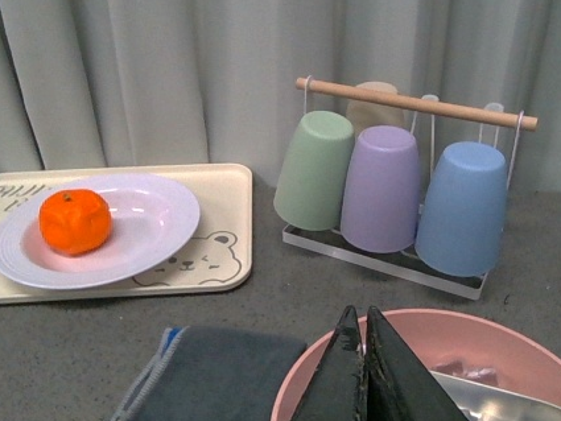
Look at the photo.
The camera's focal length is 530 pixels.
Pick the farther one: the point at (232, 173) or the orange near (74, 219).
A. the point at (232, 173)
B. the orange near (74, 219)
A.
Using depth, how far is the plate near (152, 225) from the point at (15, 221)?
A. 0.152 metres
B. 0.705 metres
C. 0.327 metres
A.
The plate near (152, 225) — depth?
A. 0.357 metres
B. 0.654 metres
B.
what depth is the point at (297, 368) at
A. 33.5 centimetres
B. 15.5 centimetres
A.
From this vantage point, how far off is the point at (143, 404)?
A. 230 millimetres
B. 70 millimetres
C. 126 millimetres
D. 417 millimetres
D.
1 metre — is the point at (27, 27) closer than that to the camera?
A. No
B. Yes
B.
